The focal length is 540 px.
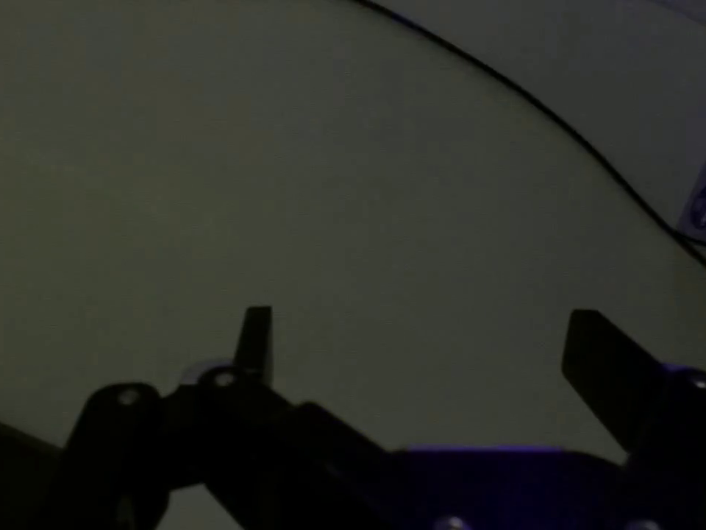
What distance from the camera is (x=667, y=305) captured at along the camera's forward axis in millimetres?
416

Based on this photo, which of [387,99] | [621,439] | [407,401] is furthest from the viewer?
[407,401]

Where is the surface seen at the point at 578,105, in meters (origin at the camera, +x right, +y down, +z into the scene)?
(0.154, -0.109, 0.380)

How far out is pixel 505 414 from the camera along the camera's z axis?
1.428 feet

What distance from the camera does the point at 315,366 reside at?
0.425 m

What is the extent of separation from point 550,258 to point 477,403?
12.7 cm

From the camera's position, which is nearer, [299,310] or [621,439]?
[621,439]

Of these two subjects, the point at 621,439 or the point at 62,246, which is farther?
the point at 62,246

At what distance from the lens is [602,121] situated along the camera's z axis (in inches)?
15.06

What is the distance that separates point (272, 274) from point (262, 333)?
272 mm

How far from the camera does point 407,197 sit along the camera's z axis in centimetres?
39.3

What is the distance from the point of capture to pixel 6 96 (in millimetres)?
373

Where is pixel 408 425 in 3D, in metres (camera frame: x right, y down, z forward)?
(0.044, 0.130, 0.437)

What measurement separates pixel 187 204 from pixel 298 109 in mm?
107

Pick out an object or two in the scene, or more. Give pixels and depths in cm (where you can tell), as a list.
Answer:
- white board (219, 185): 39.0 cm
- long black cable (541, 106)

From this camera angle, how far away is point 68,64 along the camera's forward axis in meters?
0.368

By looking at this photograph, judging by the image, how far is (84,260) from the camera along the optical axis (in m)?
0.401

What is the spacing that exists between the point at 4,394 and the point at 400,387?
0.324 meters
